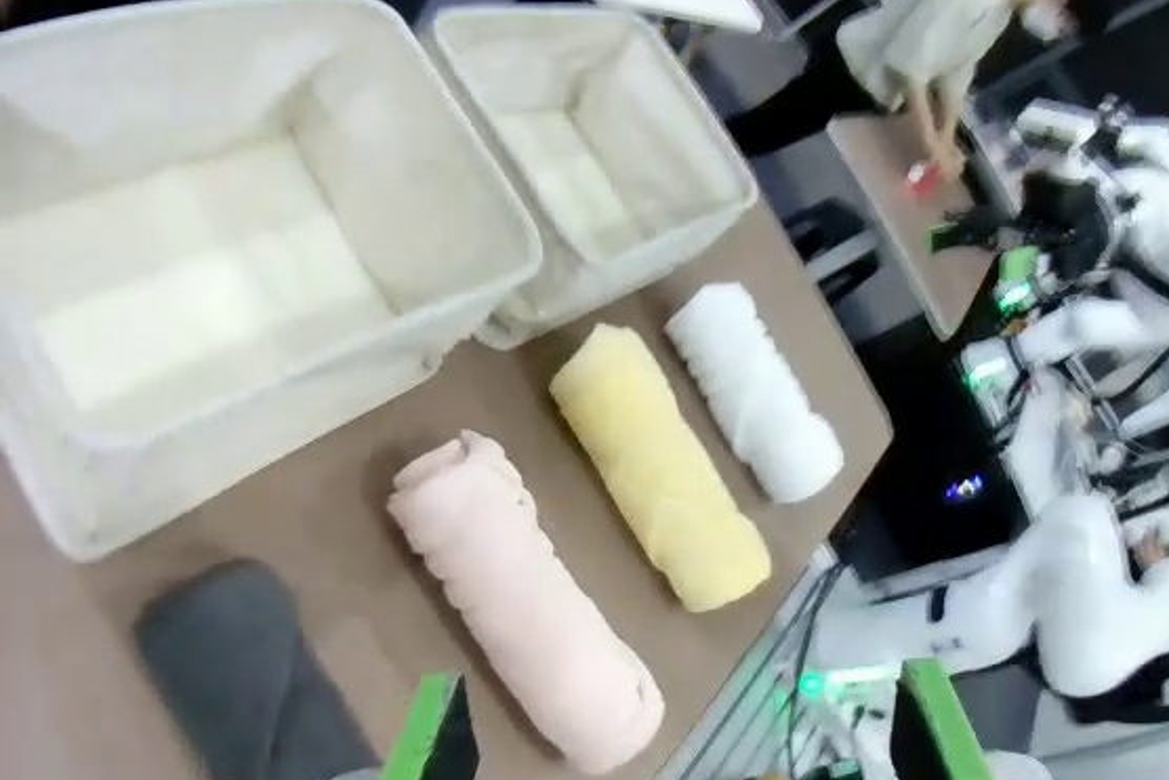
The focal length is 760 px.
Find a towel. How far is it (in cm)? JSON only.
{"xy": [614, 394], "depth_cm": 52.6}
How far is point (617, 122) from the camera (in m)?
0.673
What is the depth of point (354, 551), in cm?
41.4
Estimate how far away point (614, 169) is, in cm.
70.4
